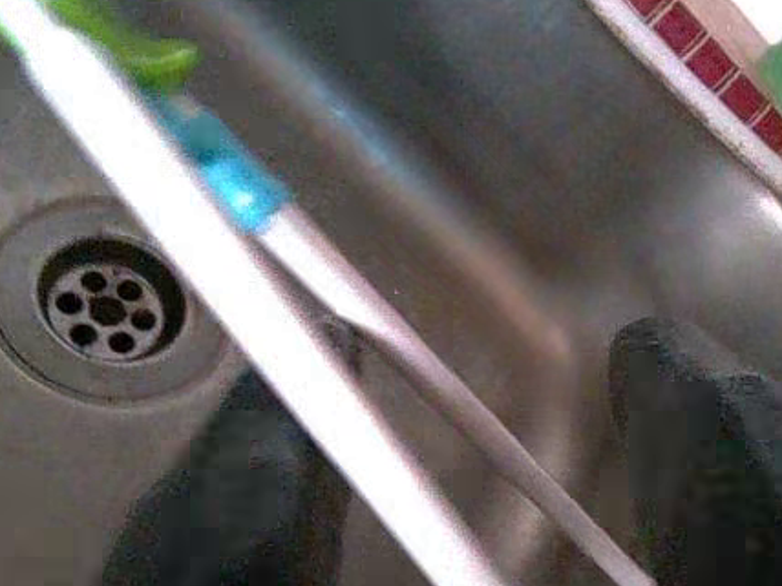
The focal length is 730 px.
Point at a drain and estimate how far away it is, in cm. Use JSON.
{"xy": [94, 313], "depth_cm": 28.7}
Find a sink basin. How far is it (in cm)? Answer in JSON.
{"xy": [516, 181], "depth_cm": 33.8}
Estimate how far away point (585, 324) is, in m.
0.349
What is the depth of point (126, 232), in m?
0.300
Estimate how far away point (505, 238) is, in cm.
35.8
